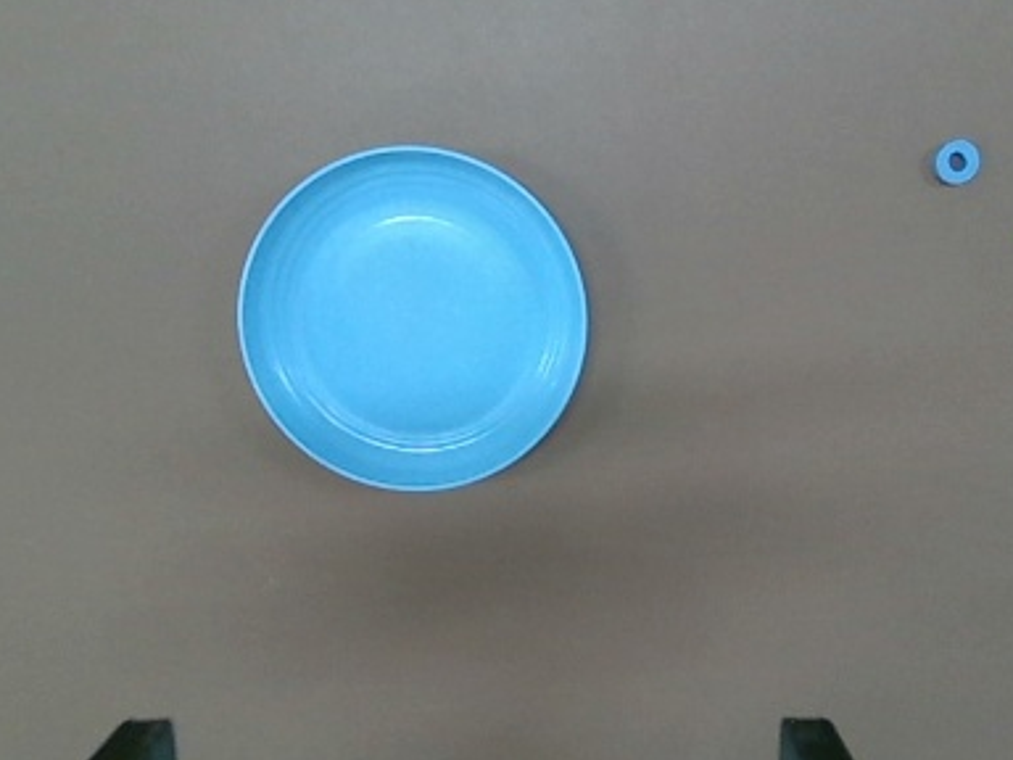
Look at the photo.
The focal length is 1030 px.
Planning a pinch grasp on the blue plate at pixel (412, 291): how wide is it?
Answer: 19.8 cm.
